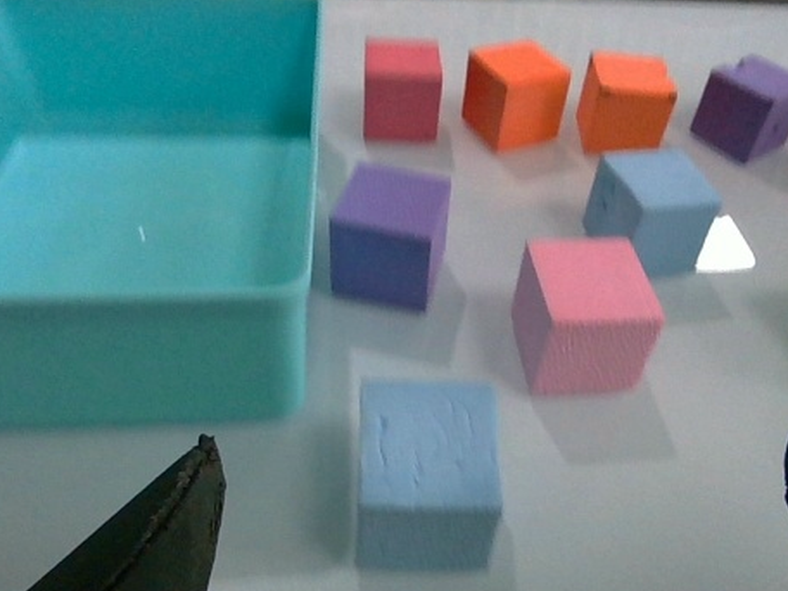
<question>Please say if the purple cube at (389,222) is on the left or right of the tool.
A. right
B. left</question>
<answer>B.</answer>
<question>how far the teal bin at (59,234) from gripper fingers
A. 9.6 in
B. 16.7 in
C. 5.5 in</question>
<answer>B.</answer>
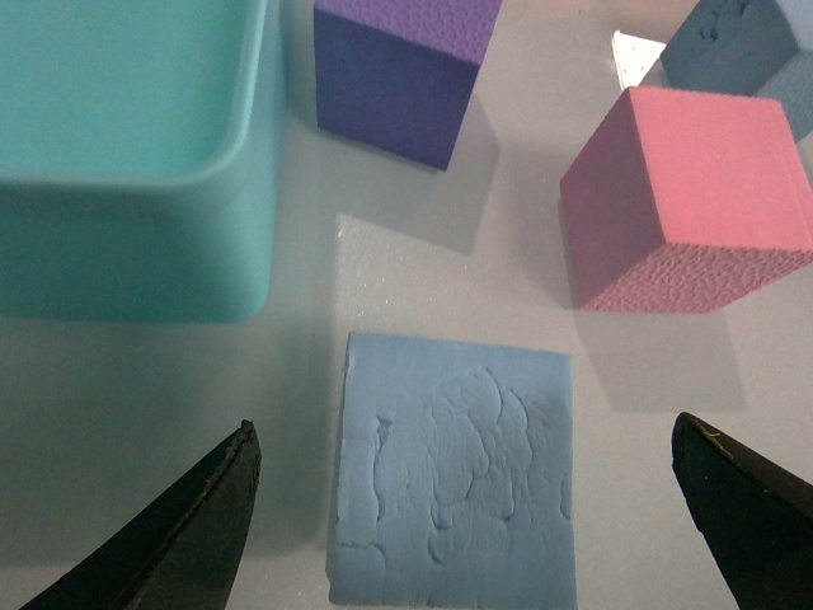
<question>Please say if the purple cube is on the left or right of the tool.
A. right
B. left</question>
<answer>B.</answer>
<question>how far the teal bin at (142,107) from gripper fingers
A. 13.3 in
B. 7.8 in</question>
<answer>B.</answer>
